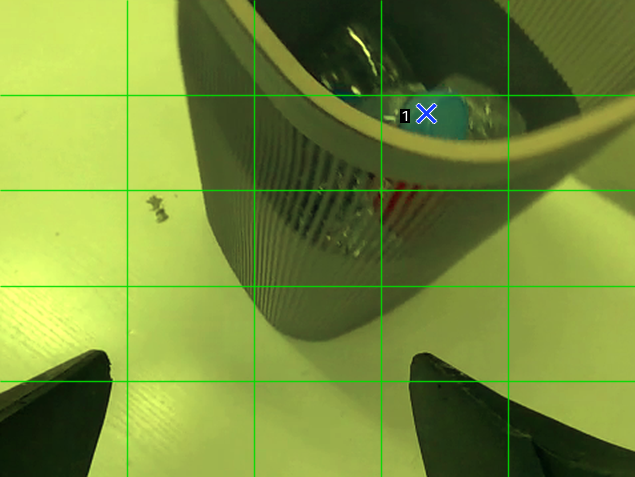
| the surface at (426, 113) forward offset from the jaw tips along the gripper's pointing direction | 6 in |
